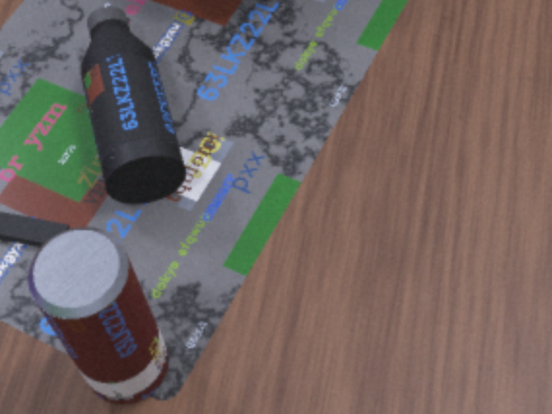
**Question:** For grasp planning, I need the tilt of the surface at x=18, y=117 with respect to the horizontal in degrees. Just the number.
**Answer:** 0

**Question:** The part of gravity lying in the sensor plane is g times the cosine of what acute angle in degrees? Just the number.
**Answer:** 59

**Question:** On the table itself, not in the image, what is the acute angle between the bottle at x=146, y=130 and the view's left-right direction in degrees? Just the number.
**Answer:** 74

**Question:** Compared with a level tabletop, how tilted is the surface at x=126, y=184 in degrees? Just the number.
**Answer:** 90

